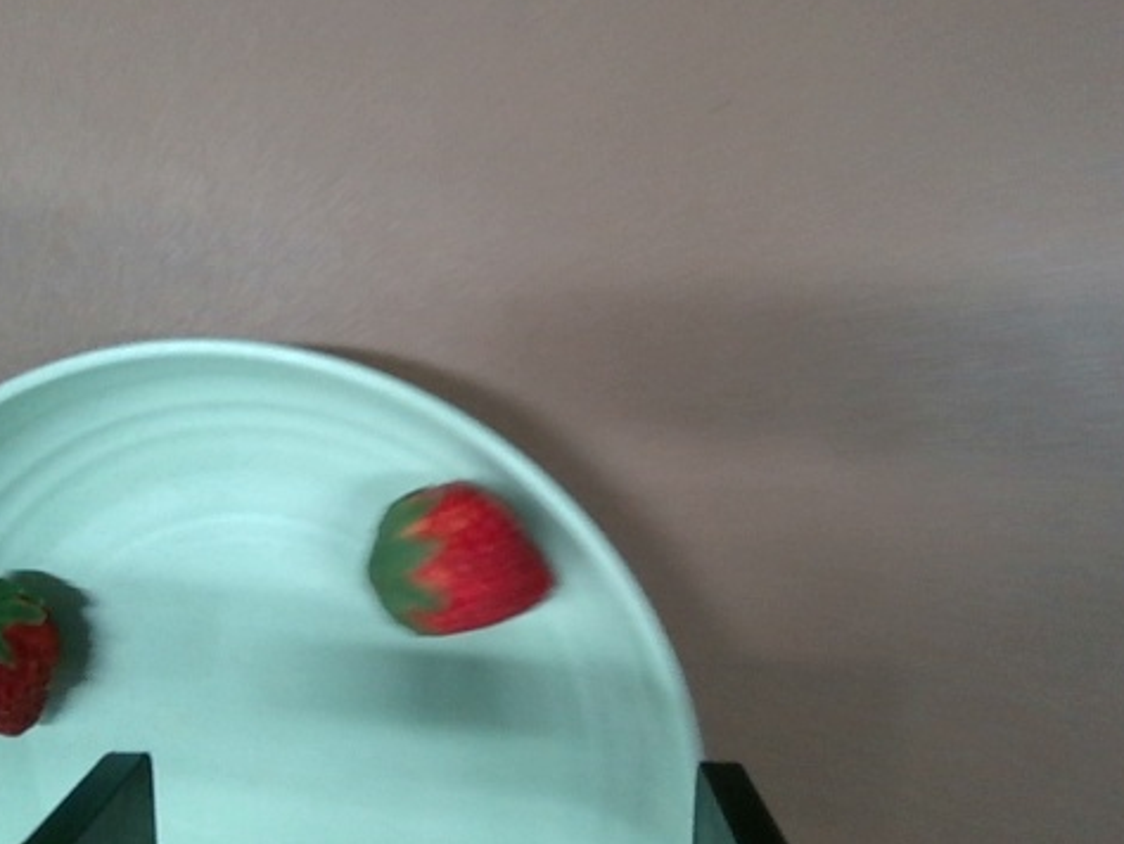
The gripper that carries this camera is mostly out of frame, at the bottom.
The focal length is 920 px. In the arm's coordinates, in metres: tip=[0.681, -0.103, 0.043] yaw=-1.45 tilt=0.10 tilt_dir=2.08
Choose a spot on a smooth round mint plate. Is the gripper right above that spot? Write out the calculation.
Smooth round mint plate: at (420, 828)
Where the gripper would land: (455, 719)
Gap right in the image ~ -0.009 m
Gap up in the image ~ -0.027 m
Image right, in the arm's axes = (cos(yaw), sin(yaw)) = (cos(-1.45), sin(-1.45)) = (0.121, -0.993)
Image up, in the arm's axes = (-sin(yaw), cos(yaw)) = (0.993, 0.121)
Move = gap right * image right + gap up * image up = -0.009 * (0.121, -0.993) + (-0.027) * (0.993, 0.121) = (-0.028, 0.006) m
New position = tip + move = (0.681, -0.103) + (-0.028, 0.006) = (0.653, -0.097) m
Distance to move = sqrt((-0.028)**2 + 0.006**2) = 0.029 m
Lined up (within 0.02 m)? 0.029 >= 0.02, so no
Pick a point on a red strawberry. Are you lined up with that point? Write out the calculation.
Red strawberry: at (458, 567)
Where the gripper would land: (455, 719)
Gap right in the image ~ 0.004 m
Gap up in the image ~ 0.040 m
Image right, in the arm's axes = (cos(yaw), sin(yaw)) = (cos(-1.45), sin(-1.45)) = (0.121, -0.993)
Image up, in the arm's axes = (-sin(yaw), cos(yaw)) = (0.993, 0.121)
Move = gap right * image right + gap up * image up = 0.004 * (0.121, -0.993) + 0.040 * (0.993, 0.121) = (0.040, 0.001) m
New position = tip + move = (0.681, -0.103) + (0.040, 0.001) = (0.721, -0.102) m
Distance to move = sqrt(0.040**2 + 0.001**2) = 0.040 m
Lined up (within 0.02 m)? 0.040 >= 0.02, so no
